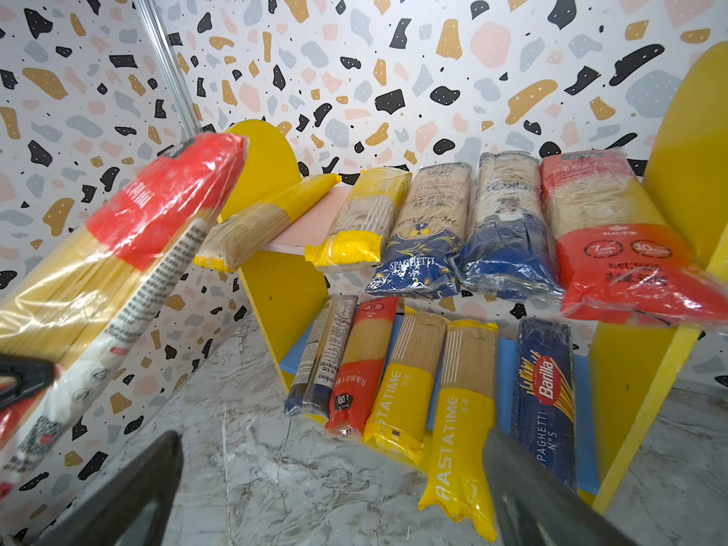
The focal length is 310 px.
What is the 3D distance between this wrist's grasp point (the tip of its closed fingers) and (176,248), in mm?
154

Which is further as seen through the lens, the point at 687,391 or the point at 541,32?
the point at 687,391

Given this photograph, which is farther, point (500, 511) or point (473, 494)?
point (473, 494)

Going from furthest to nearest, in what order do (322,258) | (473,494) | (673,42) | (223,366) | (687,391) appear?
(223,366)
(687,391)
(673,42)
(473,494)
(322,258)

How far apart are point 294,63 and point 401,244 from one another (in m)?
0.531

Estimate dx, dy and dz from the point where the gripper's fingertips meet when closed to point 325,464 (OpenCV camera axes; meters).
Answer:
(-0.064, 0.285, 0.476)

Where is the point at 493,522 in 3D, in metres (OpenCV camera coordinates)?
(0.139, 0.255, 0.352)

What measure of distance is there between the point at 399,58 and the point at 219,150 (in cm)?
49.1

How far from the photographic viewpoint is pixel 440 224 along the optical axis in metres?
0.310

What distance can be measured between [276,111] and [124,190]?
0.589 metres

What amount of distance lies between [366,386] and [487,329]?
0.232 meters

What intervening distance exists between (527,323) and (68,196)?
0.909 metres

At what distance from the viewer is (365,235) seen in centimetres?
30.5

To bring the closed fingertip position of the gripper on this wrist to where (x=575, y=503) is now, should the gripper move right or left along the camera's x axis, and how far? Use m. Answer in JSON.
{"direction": "right", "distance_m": 0.055}

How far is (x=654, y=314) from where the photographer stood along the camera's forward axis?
0.679ft

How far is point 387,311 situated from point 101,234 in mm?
501

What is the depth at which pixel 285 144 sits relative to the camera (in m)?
0.532

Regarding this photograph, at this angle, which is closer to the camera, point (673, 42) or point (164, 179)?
point (164, 179)

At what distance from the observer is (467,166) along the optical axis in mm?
464

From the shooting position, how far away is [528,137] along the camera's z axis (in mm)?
547

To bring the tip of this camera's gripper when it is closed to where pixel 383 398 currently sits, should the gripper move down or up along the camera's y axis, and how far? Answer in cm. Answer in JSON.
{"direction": "down", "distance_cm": 12.7}

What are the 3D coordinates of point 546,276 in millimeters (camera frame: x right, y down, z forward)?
(127, 2, 232)

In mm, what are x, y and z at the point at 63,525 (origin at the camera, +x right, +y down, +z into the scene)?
(-60, 47, 55)

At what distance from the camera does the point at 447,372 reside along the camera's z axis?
1.632ft

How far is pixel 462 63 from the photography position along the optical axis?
1.723 ft

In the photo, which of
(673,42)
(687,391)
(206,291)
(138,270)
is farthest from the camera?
(206,291)

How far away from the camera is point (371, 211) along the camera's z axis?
347mm
